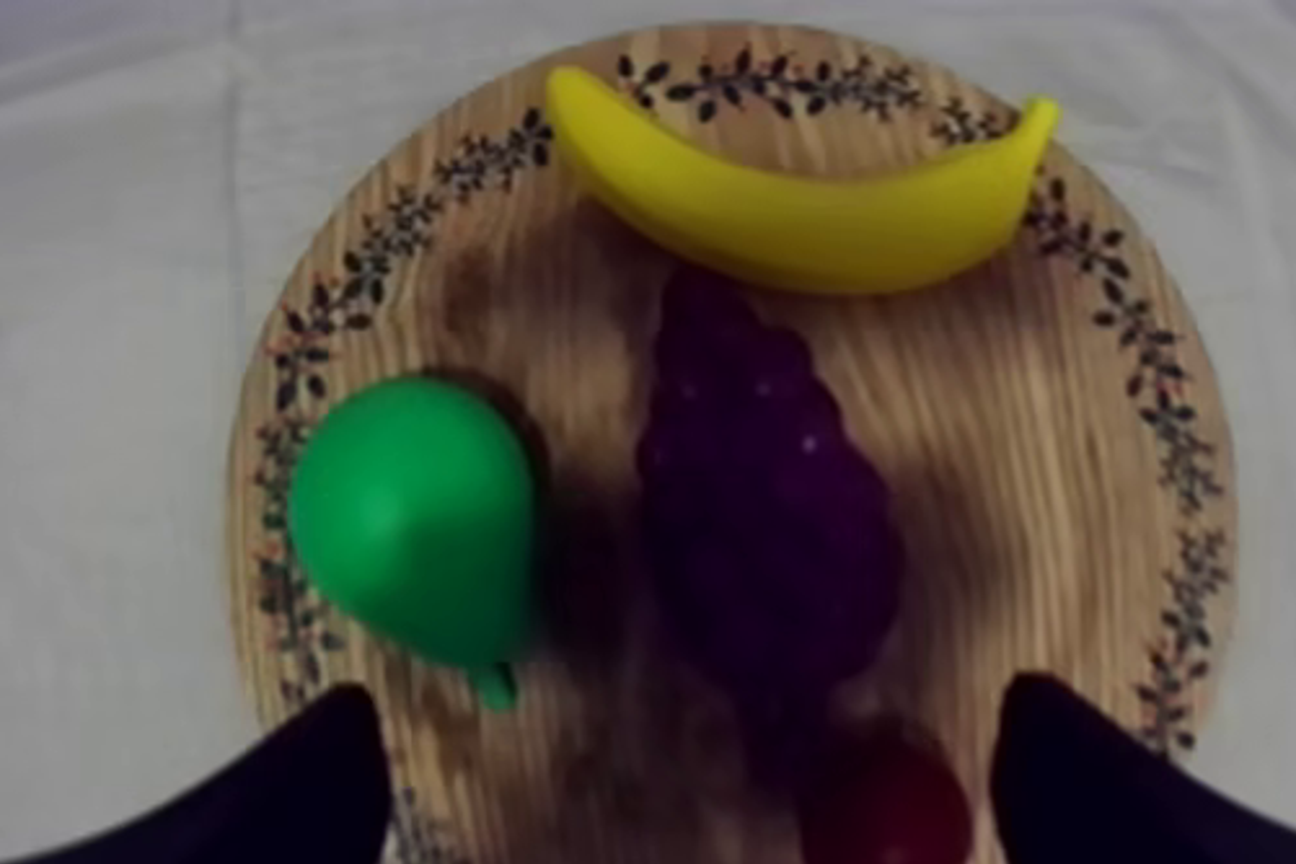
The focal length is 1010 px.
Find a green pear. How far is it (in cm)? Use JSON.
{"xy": [415, 518], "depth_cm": 22.4}
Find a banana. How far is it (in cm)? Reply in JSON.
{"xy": [805, 192], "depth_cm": 25.6}
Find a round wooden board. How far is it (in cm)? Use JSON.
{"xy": [1152, 363], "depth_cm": 28.5}
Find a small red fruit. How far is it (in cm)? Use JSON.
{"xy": [888, 813], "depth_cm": 24.5}
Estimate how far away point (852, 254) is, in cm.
25.8
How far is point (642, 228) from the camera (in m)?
0.265
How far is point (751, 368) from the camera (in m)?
0.247
